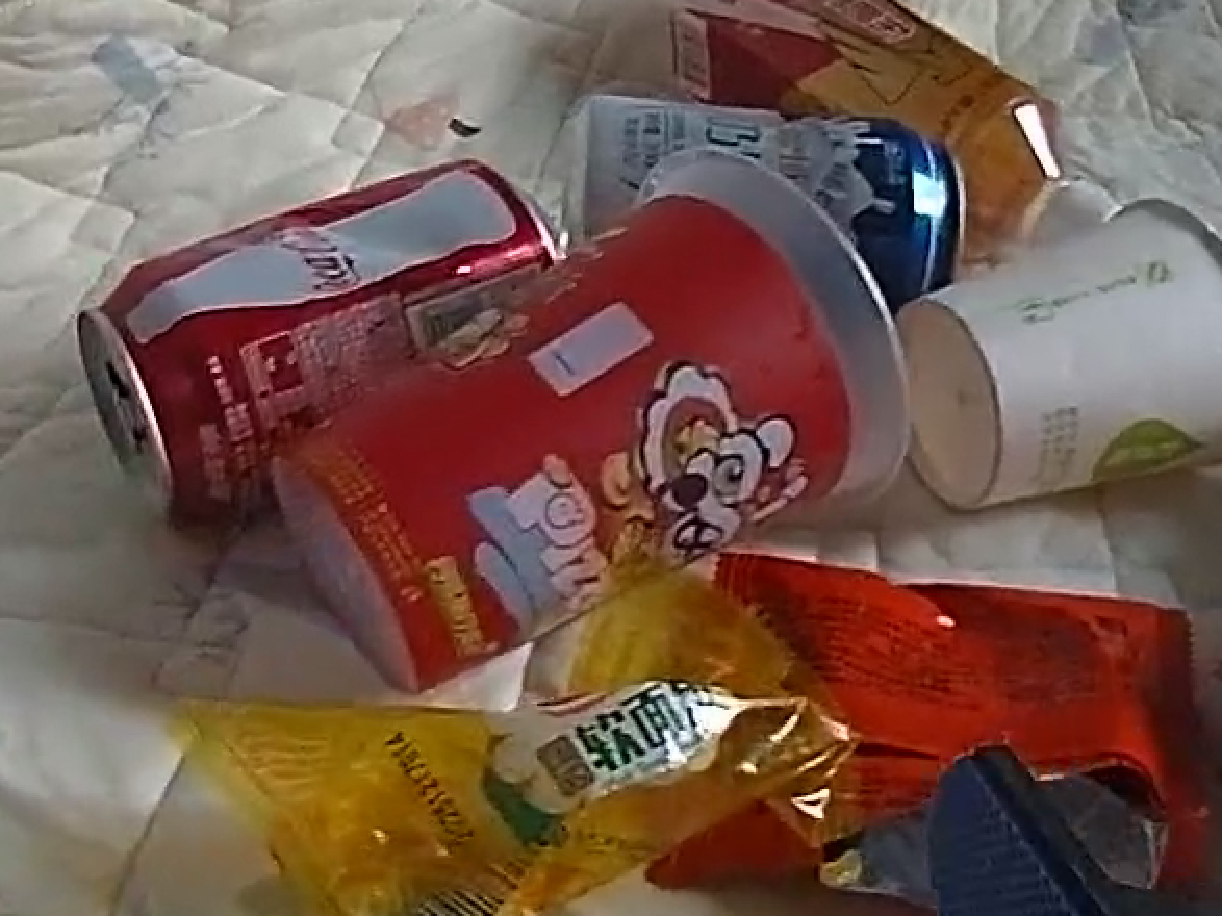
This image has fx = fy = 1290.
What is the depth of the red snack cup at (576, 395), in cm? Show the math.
True span ≈ 6.1 cm
Edge pixels: (527, 287), (655, 568)
Apparent span = √((655 - 527)² + (568 - 287)²) = 309 px
Depth = focal length · true span / apparent span = 1290 · 6.1 / 309 = 25.5 cm
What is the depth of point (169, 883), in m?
0.224
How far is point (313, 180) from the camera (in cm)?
43.9
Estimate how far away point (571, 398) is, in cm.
24.1
